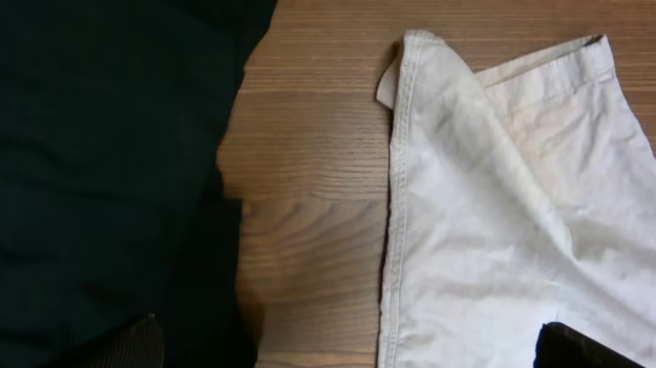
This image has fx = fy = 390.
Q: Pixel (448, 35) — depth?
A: Pixel (448, 35) appears at a camera distance of 32.7 cm.
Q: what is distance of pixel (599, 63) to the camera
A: The camera sees pixel (599, 63) at a depth of 32.1 cm.
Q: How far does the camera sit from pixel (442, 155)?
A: Pixel (442, 155) lies at roughly 32.2 cm from the camera.
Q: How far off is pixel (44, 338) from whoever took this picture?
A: The distance between the lens and pixel (44, 338) is 28.0 cm.
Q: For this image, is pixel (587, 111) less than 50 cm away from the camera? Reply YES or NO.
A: YES.
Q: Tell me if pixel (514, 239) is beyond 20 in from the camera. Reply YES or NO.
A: NO.
